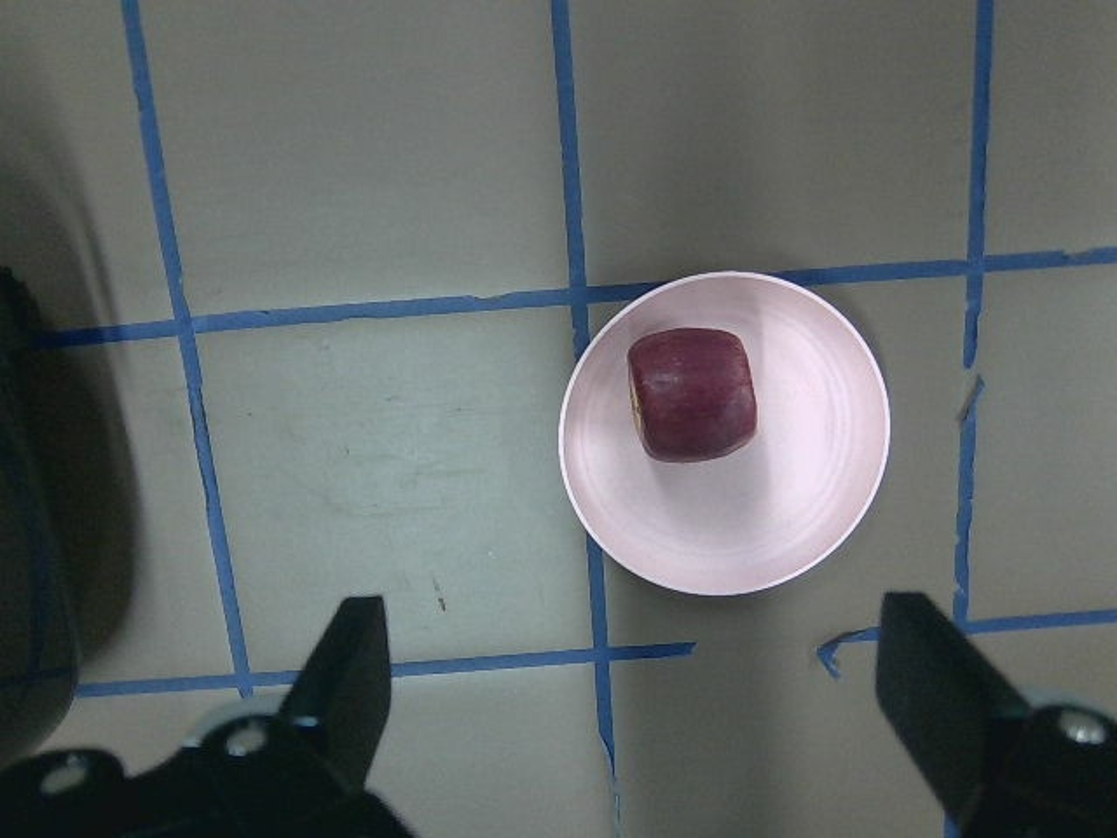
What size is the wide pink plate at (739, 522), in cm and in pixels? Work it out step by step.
Actual size ≈ 19.5 cm
Opposite edges: (607, 551), (841, 317)
Apparent size = sqrt((841 - 607)^2 + (551 - 317)^2) = 331 px
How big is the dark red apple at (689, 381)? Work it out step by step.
Actual size ≈ 7.2 cm
Opposite edges: (682, 329), (702, 460)
Apparent size = sqrt((702 - 682)^2 + (460 - 329)^2) = 133 px
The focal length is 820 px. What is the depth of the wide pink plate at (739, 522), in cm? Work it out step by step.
Distance = focal length * actual size / apparent size = 820 * 19.5 / 331 = 48.3 cm
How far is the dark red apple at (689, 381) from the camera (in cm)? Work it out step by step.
Distance = focal length * actual size / apparent size = 820 * 7.2 / 133 = 44.4 cm
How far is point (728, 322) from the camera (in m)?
0.488
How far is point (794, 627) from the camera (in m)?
0.541
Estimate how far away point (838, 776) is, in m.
0.566
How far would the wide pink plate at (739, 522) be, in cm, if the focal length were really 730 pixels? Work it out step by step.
Distance = focal length * actual size / apparent size = 730 * 19.5 / 331 = 43.0 cm
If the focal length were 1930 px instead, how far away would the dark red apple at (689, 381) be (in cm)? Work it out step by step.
Distance = focal length * actual size / apparent size = 1930 * 7.2 / 133 = 104.5 cm
